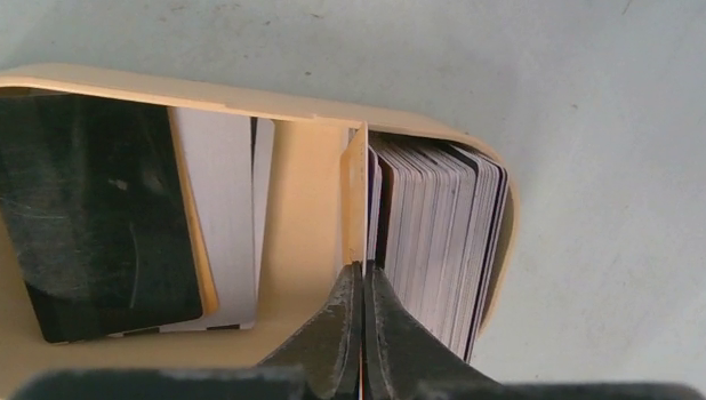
**I'd like the distance from the camera to the spot at pixel x=436, y=390.**
0.032 m

**How far back from the lens is the spot at pixel x=673, y=279?**
0.278 m

**How far from the camera would you say the spot at pixel x=158, y=14 is?**
0.160 m

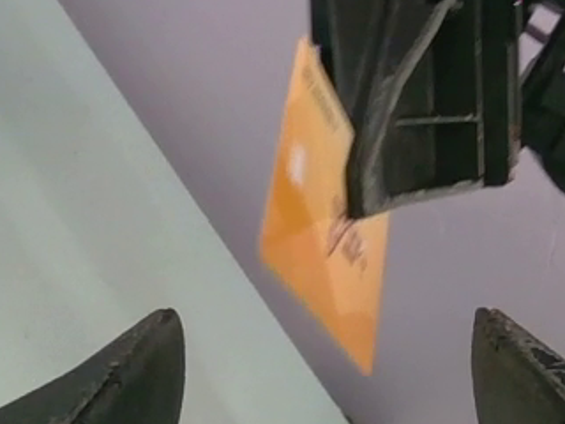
**I'd like the distance from the camera to the spot at pixel x=142, y=288.**
0.538 m

**How far back from the lens is the spot at pixel x=76, y=94?**
0.639 m

**How far from the camera would you say the spot at pixel x=364, y=117 is?**
0.203 m

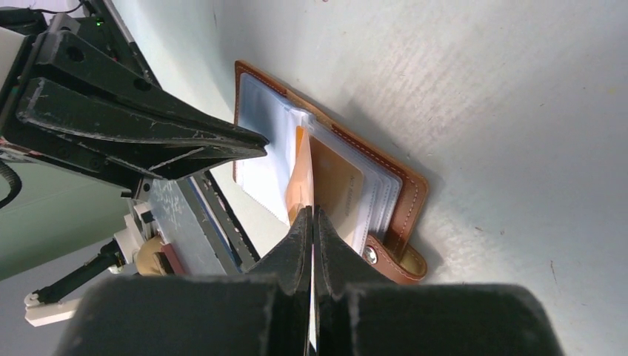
**I'd like the distance from the camera to the spot at pixel x=290, y=125.**
0.183 m

**How far back from the lens is the spot at pixel x=89, y=272?**
0.974 m

**How far from the camera would you say the spot at pixel x=37, y=55 is?**
0.156 m

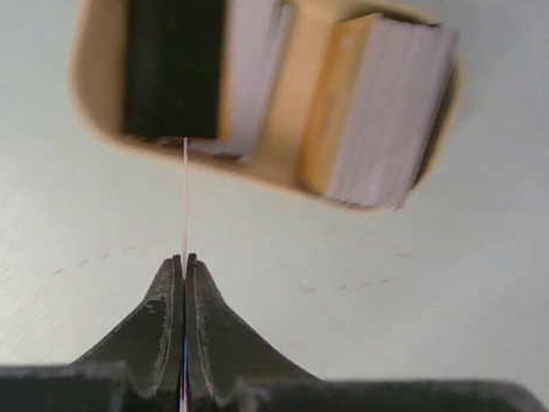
**I'd like the distance from the camera to the spot at pixel x=0, y=102.**
0.268 m

**How far back from the lens is the spot at pixel x=359, y=90?**
0.243 m

**How far from the camera would you say the spot at pixel x=268, y=85 is?**
0.284 m

